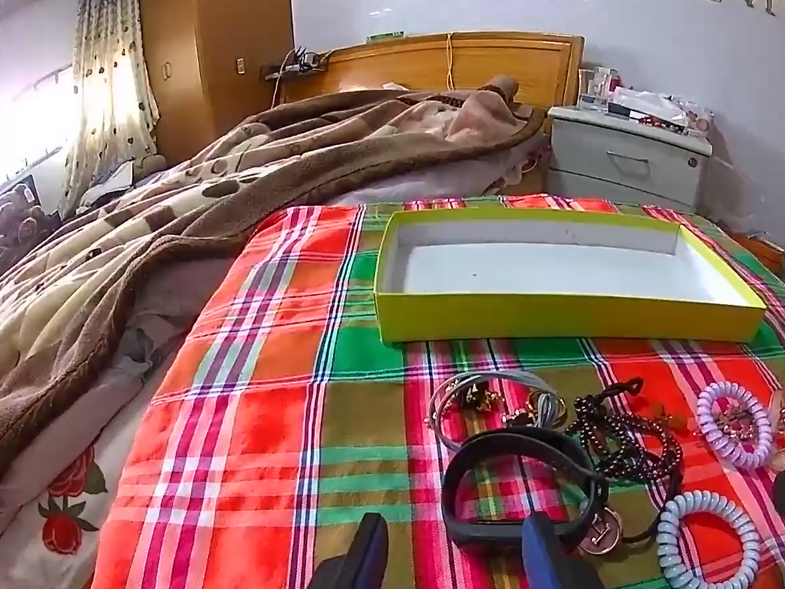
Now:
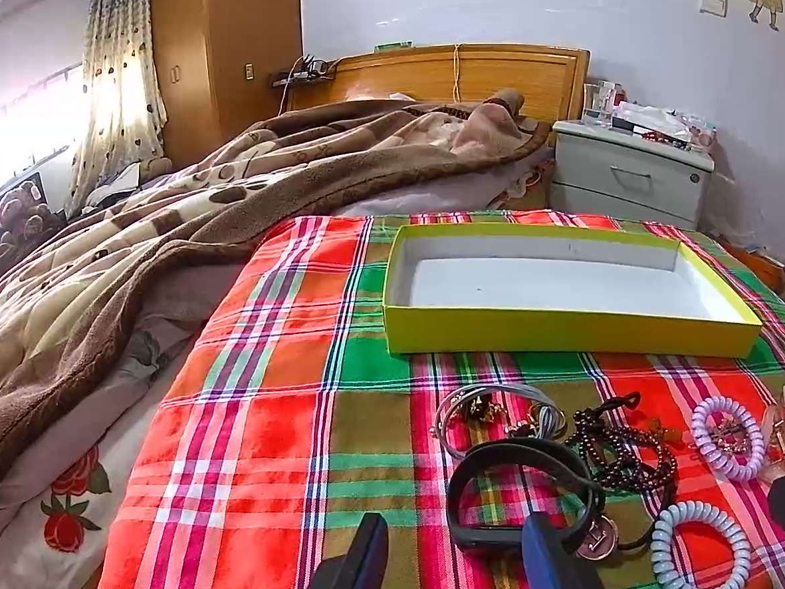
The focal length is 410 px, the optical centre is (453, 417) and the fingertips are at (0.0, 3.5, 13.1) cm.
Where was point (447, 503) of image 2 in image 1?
[443, 496]
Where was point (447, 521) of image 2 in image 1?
[443, 515]
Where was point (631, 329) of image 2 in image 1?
[632, 312]
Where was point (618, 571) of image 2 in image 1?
[622, 565]
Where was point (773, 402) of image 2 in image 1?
[779, 387]
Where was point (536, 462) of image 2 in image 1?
[536, 452]
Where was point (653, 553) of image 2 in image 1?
[659, 546]
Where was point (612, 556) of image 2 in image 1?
[616, 549]
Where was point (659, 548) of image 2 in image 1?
[665, 540]
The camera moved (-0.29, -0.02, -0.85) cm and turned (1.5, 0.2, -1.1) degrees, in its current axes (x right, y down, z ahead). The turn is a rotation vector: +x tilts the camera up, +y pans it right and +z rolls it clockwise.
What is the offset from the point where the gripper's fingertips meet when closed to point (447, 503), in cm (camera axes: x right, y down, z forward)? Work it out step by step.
In image 1: (443, 496)
Lens distortion: small
Without the rotation = (443, 496) rotated by (-1.5, -0.2, 1.1) degrees = (440, 507)
Shift in x = 440 - 447 = -7 px, too small to triangulate
Estimated depth ≈ 17.2 cm
Right of the camera = (x - centre x) · depth / focal length = (447 - 453) · 17.2 / 410 = -0.3 cm
Down from the camera = (y - centre y) · depth / focal length = (503 - 417) · 17.2 / 410 = 3.6 cm
From the fingertips = (right, down, depth) - fingertips = (-0.3, 3.6, 17.2) - (0.0, 3.5, 13.1) = (-0.3, 0.1, 4.1) cm
Between the fingers? no
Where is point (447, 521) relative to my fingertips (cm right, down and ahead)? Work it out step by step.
In image 1: (443, 515)
Lens distortion: small
Without the rotation = (443, 515) rotated by (-1.5, -0.2, 1.1) degrees = (440, 526)
Shift in x = 440 - 447 = -7 px, too small to triangulate
Estimated depth ≈ 16.7 cm
Right of the camera = (x - centre x) · depth / focal length = (447 - 453) · 16.7 / 410 = -0.2 cm
Down from the camera = (y - centre y) · depth / focal length = (521 - 417) · 16.7 / 410 = 4.2 cm
From the fingertips = (right, down, depth) - fingertips = (-0.2, 4.2, 16.7) - (0.0, 3.5, 13.1) = (-0.2, 0.7, 3.6) cm
Between the fingers? no
